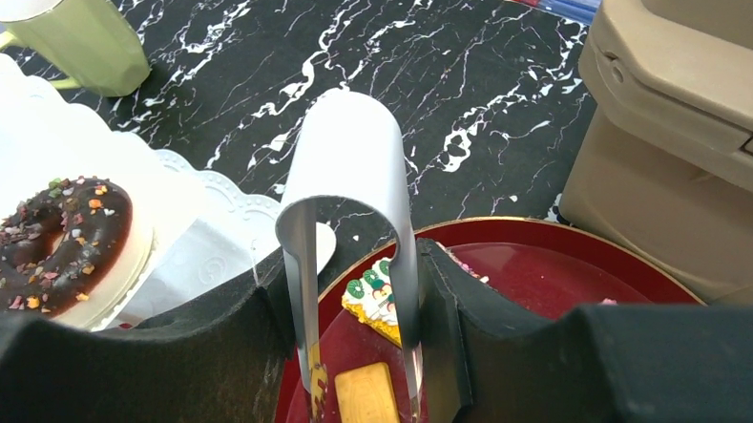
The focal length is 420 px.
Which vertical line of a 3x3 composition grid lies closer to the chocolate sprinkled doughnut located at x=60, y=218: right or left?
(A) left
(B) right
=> A
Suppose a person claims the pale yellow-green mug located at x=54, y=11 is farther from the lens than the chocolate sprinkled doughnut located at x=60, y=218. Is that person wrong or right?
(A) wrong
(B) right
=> B
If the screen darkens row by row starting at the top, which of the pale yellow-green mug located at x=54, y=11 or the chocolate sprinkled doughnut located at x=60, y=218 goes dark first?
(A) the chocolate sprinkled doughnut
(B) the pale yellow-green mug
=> B
